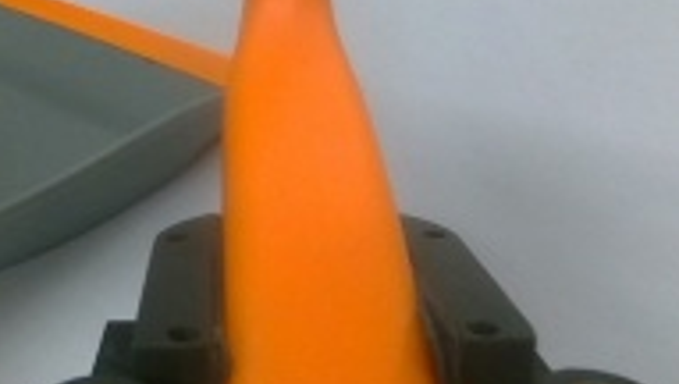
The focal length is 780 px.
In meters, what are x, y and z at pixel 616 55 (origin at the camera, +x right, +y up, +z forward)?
(0.068, 0.034, 0.207)

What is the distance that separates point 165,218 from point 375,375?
124 mm

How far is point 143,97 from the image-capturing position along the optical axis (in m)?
0.216

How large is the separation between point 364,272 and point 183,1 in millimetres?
198

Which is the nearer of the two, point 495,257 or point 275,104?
point 275,104

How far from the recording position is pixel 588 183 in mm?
179

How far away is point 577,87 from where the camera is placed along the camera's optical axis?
201 millimetres

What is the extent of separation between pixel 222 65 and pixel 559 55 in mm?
91

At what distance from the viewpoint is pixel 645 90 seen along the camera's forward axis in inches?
7.73

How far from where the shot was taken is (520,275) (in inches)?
6.49

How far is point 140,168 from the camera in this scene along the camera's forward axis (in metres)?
0.184

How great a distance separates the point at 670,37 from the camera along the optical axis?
8.20 inches

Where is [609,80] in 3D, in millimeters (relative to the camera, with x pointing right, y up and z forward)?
(65, 27, 201)

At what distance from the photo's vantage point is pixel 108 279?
17.9cm

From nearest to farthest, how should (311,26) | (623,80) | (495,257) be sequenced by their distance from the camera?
(311,26)
(495,257)
(623,80)

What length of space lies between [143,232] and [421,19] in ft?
0.337

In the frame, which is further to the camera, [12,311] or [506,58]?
[506,58]

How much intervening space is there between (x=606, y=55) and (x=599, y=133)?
0.029m

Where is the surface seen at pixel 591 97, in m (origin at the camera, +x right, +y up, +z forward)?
(0.060, 0.022, 0.198)

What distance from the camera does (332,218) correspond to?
8.7cm

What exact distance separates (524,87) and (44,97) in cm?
13.8

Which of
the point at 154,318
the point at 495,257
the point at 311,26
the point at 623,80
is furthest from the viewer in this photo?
the point at 623,80

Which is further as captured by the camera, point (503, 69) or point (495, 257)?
point (503, 69)
